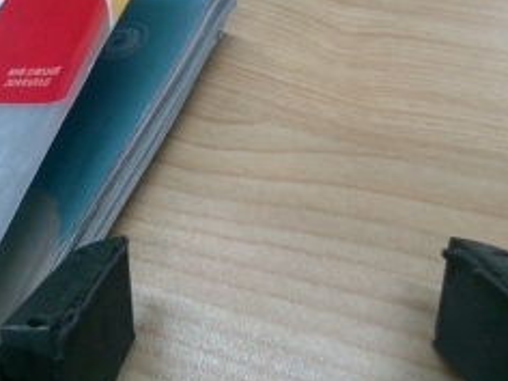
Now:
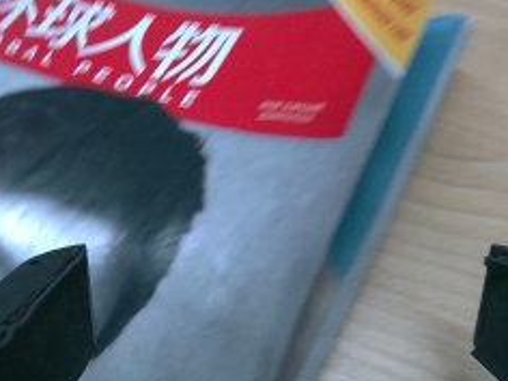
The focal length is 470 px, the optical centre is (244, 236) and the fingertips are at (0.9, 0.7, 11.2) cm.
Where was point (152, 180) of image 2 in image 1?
out of view
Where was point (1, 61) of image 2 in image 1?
out of view
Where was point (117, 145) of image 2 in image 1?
out of view
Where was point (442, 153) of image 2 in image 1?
[209, 118]
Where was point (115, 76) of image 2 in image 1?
out of view
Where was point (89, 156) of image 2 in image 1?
out of view
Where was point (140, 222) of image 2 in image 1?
out of view
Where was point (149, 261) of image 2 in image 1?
out of view
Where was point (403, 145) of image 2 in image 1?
[151, 108]
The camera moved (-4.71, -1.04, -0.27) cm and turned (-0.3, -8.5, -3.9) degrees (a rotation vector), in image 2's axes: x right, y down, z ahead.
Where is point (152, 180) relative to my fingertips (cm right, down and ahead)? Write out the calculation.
Match in image 1: out of view, so can't triangulate
Depth by eye ≈ 13.7 cm
Right of the camera = (x - centre x) * depth / focal length = (152 - 244) * 13.7 / 470 = -2.7 cm
Down from the camera = (y - centre y) * depth / focal length = (180 - 236) * 13.7 / 470 = -1.6 cm
From the fingertips = (right, down, depth) - fingertips = (-2.7, -1.6, 13.7) - (0.9, 0.7, 11.2) = (-3.6, -2.3, 2.5) cm
Is that point where the fingertips would close? no
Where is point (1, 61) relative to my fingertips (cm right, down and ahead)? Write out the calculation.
Match in image 1: out of view, so can't triangulate
Depth by eye ≈ 17.8 cm
Right of the camera = (x - centre x) * depth / focal length = (1 - 244) * 17.8 / 470 = -9.2 cm
Down from the camera = (y - centre y) * depth / focal length = (61 - 236) * 17.8 / 470 = -6.6 cm
From the fingertips = (right, down, depth) - fingertips = (-9.2, -6.6, 17.8) - (0.9, 0.7, 11.2) = (-10.1, -7.3, 6.6) cm
Is that point where the fingertips would close? no
